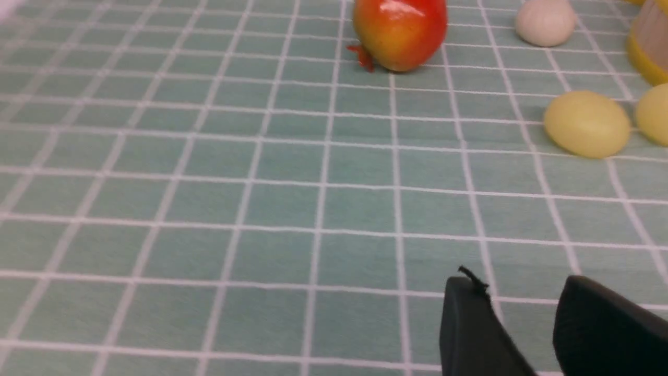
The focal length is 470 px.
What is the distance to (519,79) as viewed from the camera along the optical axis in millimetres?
395

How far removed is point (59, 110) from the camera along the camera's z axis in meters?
0.347

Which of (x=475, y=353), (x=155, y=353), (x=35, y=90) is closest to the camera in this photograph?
(x=475, y=353)

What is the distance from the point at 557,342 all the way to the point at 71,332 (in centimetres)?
21.5

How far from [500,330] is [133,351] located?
0.620 feet

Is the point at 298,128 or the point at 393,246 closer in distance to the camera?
the point at 393,246

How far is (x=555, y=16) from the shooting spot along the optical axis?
16.34 inches

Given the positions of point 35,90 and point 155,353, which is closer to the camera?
point 155,353

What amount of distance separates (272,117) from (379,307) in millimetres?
172

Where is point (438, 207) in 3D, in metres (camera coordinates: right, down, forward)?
(0.062, 0.008, 0.288)

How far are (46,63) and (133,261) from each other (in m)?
0.239

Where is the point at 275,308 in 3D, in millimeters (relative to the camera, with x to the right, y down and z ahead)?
(-31, 58, 237)

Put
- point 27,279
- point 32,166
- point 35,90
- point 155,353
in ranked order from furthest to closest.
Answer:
point 35,90 > point 32,166 > point 27,279 > point 155,353

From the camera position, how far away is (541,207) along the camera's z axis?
0.290m

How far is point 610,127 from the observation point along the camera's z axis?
1.004 ft

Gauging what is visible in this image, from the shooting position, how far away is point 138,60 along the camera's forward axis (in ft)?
1.304

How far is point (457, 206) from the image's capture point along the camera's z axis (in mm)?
289

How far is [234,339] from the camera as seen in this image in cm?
22.6

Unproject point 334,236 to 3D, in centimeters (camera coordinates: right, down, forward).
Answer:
(-0.1, 2.4, 27.0)

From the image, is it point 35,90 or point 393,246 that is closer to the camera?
point 393,246

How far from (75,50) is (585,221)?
0.419m

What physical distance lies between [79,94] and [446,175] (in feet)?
0.924

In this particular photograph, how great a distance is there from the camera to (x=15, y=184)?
0.968 ft
